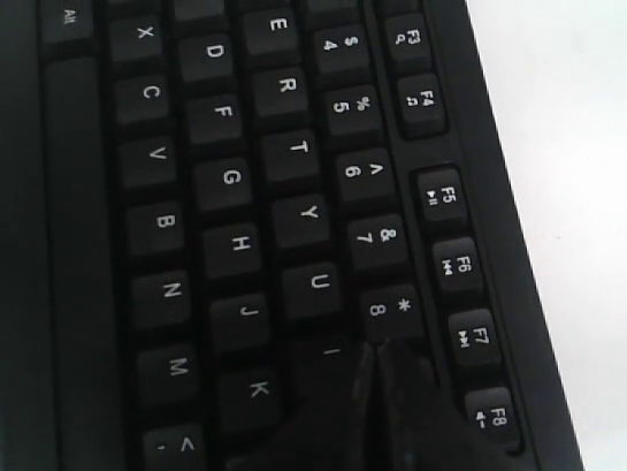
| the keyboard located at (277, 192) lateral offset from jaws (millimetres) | left 25 |
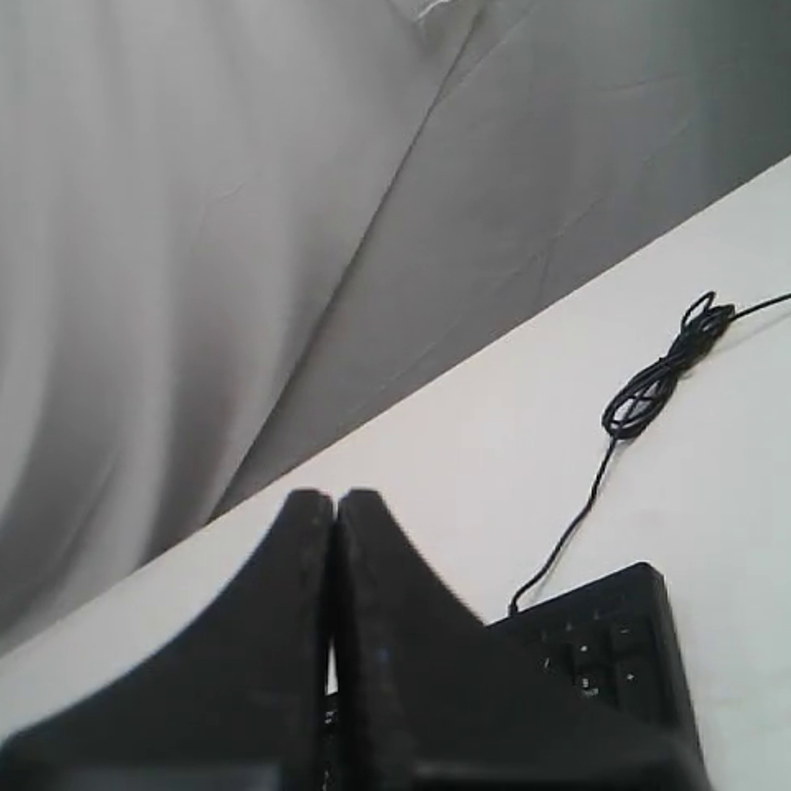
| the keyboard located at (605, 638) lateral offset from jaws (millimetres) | right 113 |
